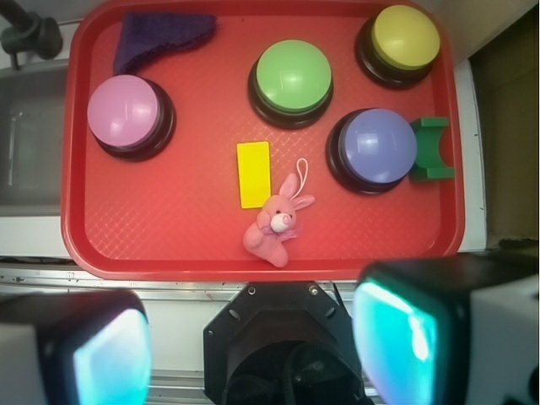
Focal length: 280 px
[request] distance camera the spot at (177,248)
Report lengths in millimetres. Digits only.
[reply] 278
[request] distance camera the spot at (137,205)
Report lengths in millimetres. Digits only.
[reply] 280
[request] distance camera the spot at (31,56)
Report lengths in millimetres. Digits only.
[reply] 290
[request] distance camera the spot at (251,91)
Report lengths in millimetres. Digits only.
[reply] 274
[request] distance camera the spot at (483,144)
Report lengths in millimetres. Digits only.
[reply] 300
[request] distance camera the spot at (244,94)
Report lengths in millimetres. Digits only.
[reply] 288
